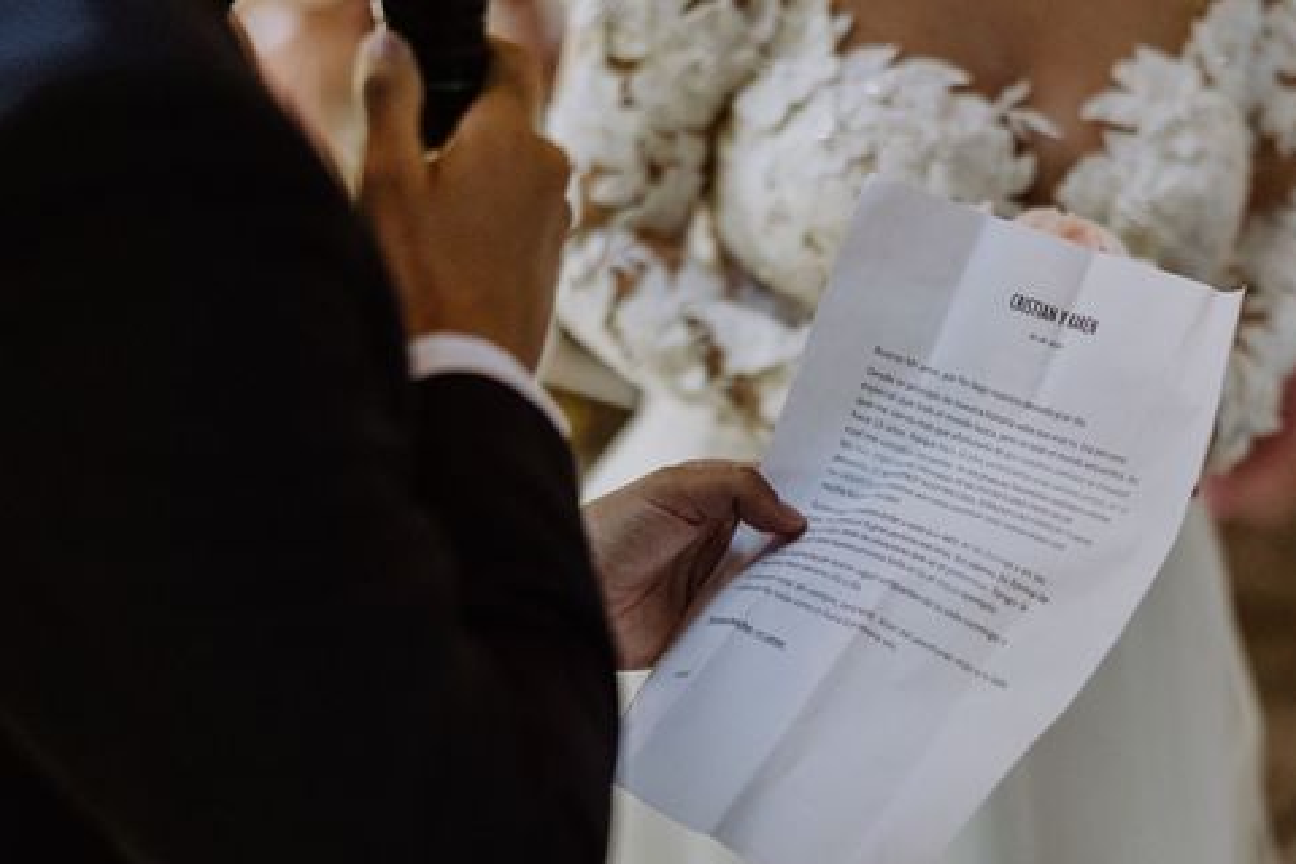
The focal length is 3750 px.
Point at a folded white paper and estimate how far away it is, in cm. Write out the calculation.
Pixel: (935, 544)
Opposite edges: (757, 862), (1097, 257)
Apparent size = sqrt((1097 - 757)**2 + (862 - 257)**2) = 694 px
True size ~ 28.5 cm
Depth = focal length * true size / apparent size = 3750 * 28.5 / 694 = 154.0 cm
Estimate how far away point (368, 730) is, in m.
1.20
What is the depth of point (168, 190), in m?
1.17
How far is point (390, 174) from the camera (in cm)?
132.1
